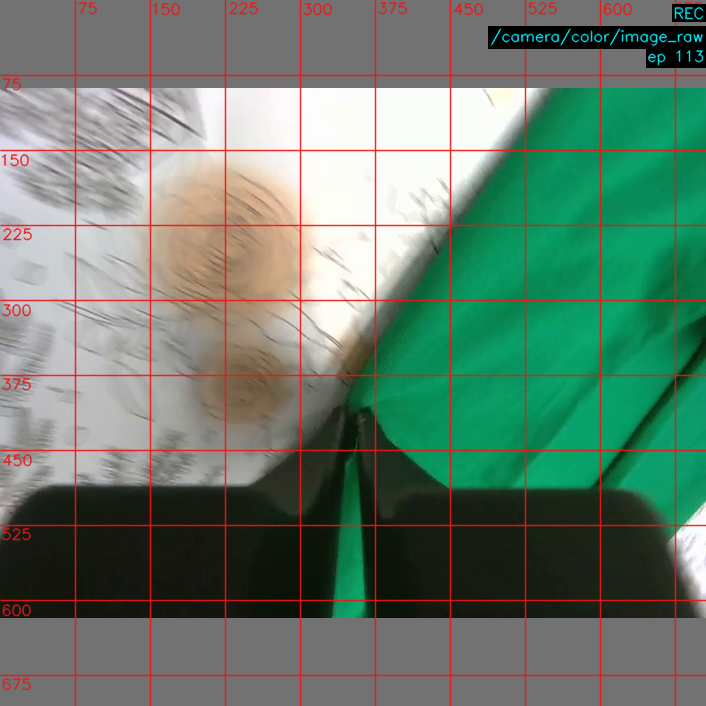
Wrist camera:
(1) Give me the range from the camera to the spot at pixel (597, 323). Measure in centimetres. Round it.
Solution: 16
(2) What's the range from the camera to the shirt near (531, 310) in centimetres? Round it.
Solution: 15
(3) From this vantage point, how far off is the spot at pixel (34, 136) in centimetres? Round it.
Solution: 9
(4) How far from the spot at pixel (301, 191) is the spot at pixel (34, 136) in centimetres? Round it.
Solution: 6
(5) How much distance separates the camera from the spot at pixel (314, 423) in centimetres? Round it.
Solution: 15
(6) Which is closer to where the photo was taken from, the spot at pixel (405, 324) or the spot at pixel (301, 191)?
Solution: spot at pixel (301, 191)
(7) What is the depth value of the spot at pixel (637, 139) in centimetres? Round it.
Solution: 14
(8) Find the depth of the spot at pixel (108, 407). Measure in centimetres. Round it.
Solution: 12
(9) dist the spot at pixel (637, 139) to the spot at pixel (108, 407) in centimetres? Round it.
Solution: 18
